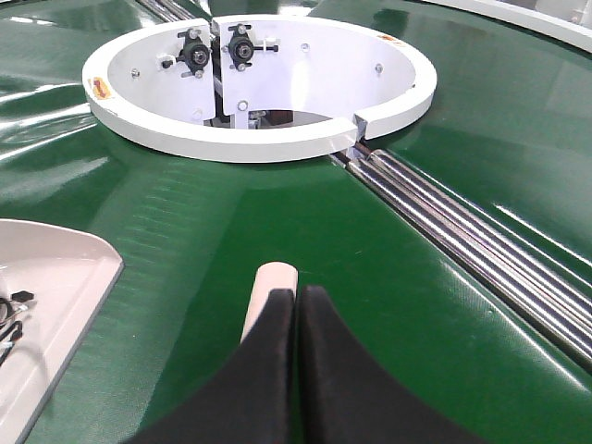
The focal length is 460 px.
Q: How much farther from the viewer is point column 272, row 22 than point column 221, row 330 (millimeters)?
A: 660 millimetres.
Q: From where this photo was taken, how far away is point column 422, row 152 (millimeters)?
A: 707 millimetres.
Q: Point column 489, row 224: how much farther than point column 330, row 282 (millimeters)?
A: 94 millimetres.
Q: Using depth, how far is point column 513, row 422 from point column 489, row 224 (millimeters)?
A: 262 millimetres.
